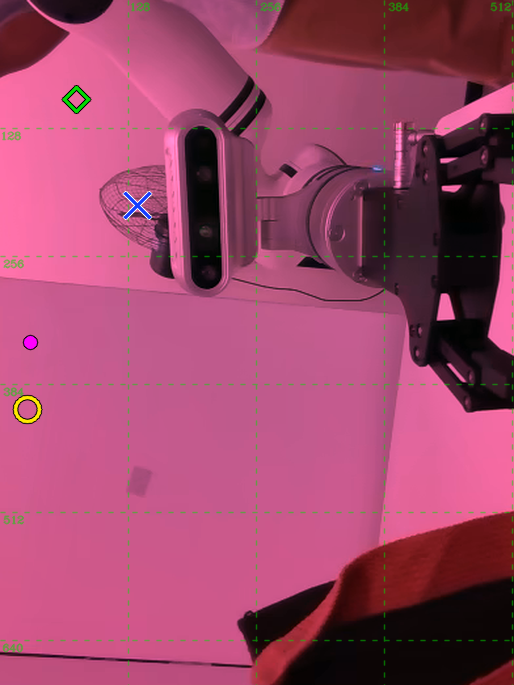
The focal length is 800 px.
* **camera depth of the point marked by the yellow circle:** 0.81 m
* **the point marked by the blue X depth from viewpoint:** 2.40 m
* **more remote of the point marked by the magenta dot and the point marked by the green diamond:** the point marked by the green diamond
